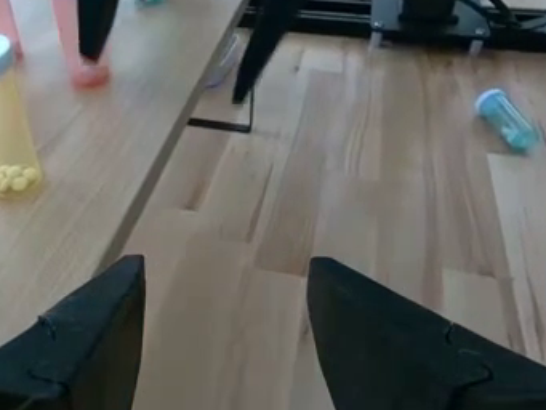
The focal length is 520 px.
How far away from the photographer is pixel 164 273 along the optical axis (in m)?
0.357

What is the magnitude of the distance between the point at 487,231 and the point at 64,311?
0.382 metres

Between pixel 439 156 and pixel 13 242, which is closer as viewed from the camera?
pixel 13 242

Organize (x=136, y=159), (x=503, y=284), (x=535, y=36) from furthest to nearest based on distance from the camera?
(x=535, y=36)
(x=503, y=284)
(x=136, y=159)

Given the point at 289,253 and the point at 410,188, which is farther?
the point at 410,188

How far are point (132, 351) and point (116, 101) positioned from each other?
0.190 meters

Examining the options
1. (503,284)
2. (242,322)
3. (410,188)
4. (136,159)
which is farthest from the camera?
(410,188)

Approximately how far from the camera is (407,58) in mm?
597

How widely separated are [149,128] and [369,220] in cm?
21.9

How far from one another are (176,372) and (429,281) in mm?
180

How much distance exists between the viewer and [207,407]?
0.290 m

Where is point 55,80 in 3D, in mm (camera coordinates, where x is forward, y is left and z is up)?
(263, 117, 67)

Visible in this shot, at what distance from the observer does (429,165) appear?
1.510 ft

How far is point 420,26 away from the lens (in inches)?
24.03

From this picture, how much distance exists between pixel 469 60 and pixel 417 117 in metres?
0.141

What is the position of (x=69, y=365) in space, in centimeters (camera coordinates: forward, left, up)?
(5.9, 2.4, -1.9)

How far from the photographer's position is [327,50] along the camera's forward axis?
23.83 inches

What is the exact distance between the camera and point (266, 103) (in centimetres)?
52.1

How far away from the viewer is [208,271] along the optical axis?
0.361 m

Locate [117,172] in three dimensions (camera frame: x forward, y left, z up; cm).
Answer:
(21.3, 6.6, 1.4)

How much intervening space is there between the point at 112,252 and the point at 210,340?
15.1cm

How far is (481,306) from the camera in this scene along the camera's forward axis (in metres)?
0.357

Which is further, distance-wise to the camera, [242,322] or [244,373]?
[242,322]
